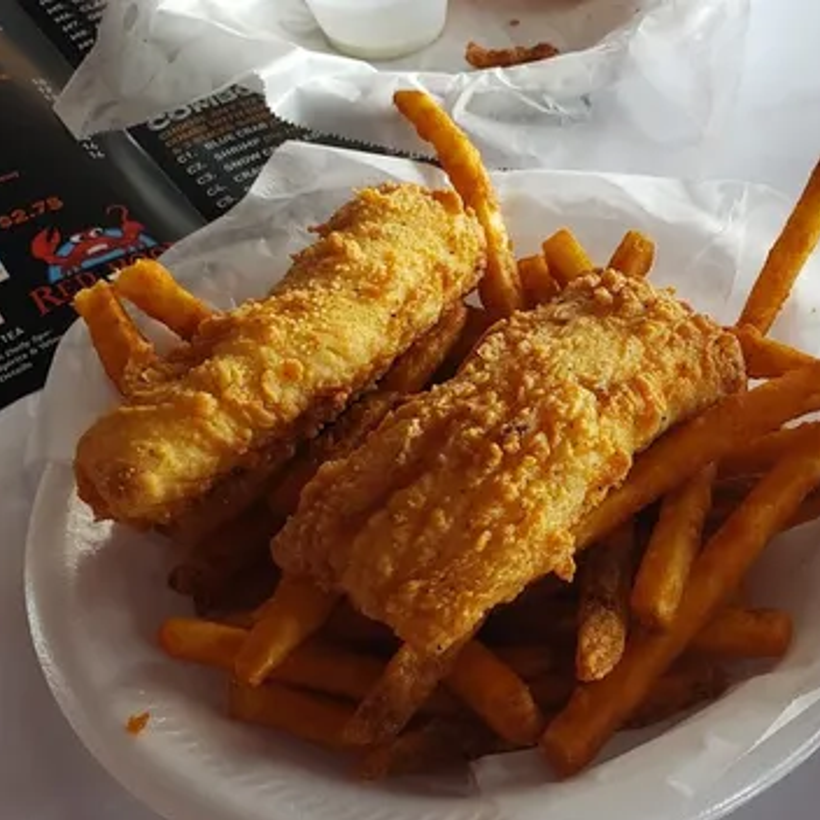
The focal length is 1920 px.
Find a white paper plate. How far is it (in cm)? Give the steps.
Position in the image: (297, 776)
Endpoints: (38, 658), (730, 811)
Apparent span = √((730 - 38)² + (811 - 658)²) = 709 px
Actual span ≈ 15.9 cm
Distance from the camera = focal length · actual span / apparent span = 1920 · 15.9 / 709 = 43.1 cm
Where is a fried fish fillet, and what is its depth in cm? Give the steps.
Position in the image: (506, 460)
Endpoints: (324, 585), (697, 315)
Apparent span = √((697 - 324)² + (585 - 315)²) = 460 px
Actual span ≈ 10.4 cm
Distance from the camera = focal length · actual span / apparent span = 1920 · 10.4 / 460 = 43.4 cm
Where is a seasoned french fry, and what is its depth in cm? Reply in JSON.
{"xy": [765, 418], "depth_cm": 46.6}
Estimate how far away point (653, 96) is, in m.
0.634
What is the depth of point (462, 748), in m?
0.451
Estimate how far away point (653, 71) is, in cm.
63.2
